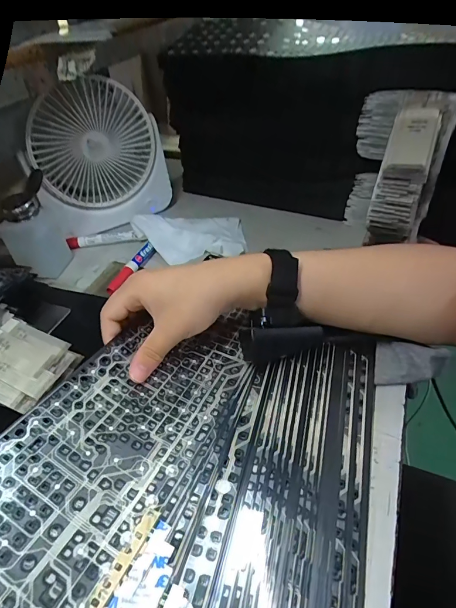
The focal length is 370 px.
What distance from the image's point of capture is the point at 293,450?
278 mm

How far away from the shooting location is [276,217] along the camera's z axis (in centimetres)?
57.8

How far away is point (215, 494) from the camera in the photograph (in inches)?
9.92

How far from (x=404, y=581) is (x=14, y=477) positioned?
1.795 ft

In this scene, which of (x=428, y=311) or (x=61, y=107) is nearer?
(x=428, y=311)

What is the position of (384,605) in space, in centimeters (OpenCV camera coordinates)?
(9.6, 18.5, 22.5)

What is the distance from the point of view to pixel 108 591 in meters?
0.208

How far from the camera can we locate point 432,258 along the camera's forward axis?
0.342 metres

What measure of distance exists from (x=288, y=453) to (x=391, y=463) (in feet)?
0.274

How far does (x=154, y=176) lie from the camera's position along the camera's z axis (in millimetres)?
560

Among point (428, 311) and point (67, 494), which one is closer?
point (67, 494)

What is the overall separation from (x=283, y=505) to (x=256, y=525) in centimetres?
2.4

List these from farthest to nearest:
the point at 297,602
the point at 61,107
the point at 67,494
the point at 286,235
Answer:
the point at 286,235 > the point at 61,107 > the point at 67,494 > the point at 297,602

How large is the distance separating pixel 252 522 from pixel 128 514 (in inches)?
3.21

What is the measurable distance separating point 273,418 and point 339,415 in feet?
0.195

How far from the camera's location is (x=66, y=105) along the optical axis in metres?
0.452

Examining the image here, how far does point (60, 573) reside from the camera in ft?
0.687

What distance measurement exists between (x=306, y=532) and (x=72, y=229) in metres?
0.482

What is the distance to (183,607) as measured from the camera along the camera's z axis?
20.7cm

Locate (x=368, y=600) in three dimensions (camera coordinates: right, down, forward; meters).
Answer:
(0.087, 0.184, 0.227)

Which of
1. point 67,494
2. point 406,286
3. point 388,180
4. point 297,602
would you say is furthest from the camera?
point 388,180

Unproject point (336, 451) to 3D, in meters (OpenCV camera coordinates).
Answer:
(0.085, 0.116, 0.288)

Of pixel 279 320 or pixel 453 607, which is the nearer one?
pixel 279 320
